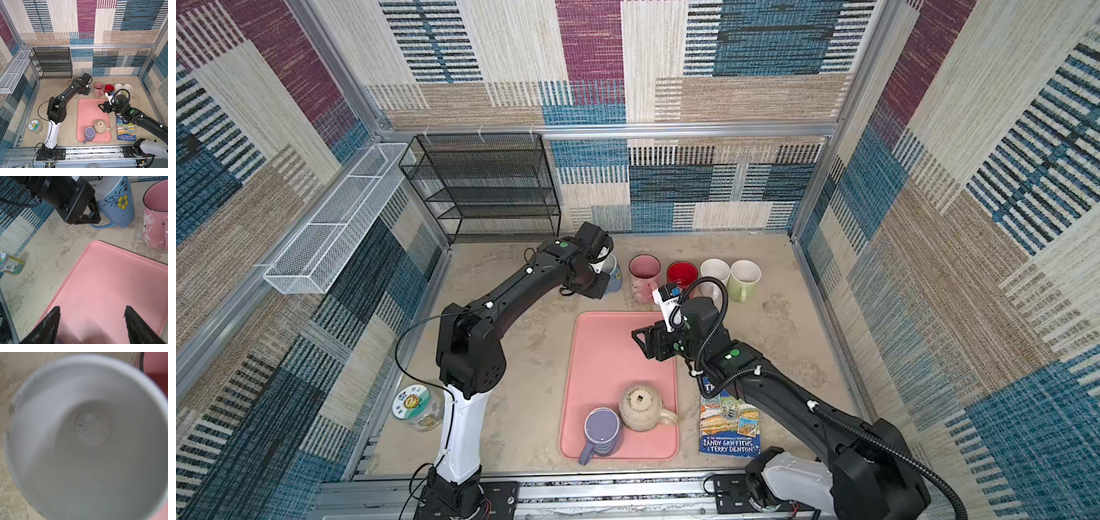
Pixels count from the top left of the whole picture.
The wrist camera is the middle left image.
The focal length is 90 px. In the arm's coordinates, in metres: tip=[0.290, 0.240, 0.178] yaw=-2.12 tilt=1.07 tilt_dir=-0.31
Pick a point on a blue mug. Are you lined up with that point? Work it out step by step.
Blue mug: at (119, 209)
Where the gripper would land, going straight down: (119, 317)
Error right in the picture ~ 0.050 m
Error up in the picture ~ 0.189 m
Picture right, in the arm's axes = (cos(yaw), sin(yaw)) = (cos(-2.12), sin(-2.12)) = (-0.522, -0.853)
Picture up, in the arm's axes = (-sin(yaw), cos(yaw)) = (0.853, -0.522)
Move = error right * picture right + error up * picture up = 0.050 * (-0.522, -0.853) + 0.189 * (0.853, -0.522) = (0.135, -0.141) m
New position = tip + move = (0.290, 0.240) + (0.135, -0.141) = (0.425, 0.099) m
Length of the move = sqrt(0.135**2 + (-0.141)**2) = 0.195 m
Lined up (within 0.02 m)? 0.195 >= 0.02, so no
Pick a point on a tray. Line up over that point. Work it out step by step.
Tray: at (105, 270)
Where the gripper would land, going straight down: (119, 317)
Error right in the picture ~ -0.023 m
Error up in the picture ~ 0.115 m
Picture right, in the arm's axes = (cos(yaw), sin(yaw)) = (cos(-2.12), sin(-2.12)) = (-0.522, -0.853)
Picture up, in the arm's axes = (-sin(yaw), cos(yaw)) = (0.853, -0.522)
Move = error right * picture right + error up * picture up = -0.023 * (-0.522, -0.853) + 0.115 * (0.853, -0.522) = (0.110, -0.040) m
New position = tip + move = (0.290, 0.240) + (0.110, -0.040) = (0.400, 0.200) m
Length of the move = sqrt(0.110**2 + (-0.040)**2) = 0.117 m
Lined up before moving (within 0.02 m)? 0.117 >= 0.02, so no
